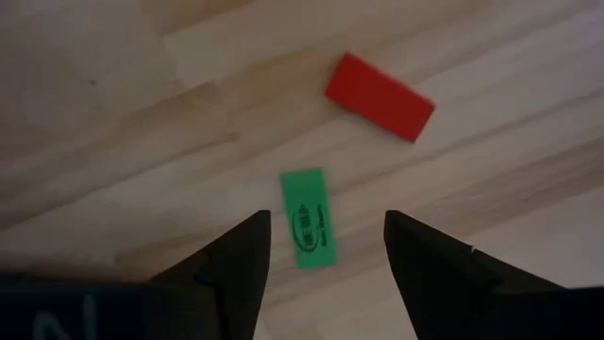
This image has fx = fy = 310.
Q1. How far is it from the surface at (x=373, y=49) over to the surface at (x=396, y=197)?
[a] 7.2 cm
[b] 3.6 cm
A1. a

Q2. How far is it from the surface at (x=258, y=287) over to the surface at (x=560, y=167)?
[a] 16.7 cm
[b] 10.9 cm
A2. a

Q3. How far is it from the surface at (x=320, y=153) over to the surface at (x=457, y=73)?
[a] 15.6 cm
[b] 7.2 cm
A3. b

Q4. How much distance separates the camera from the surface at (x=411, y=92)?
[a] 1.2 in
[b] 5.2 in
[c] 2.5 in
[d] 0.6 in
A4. b

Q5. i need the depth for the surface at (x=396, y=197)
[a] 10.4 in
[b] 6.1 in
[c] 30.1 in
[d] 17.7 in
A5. b

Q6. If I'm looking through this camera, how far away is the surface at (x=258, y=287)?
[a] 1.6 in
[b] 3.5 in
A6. b

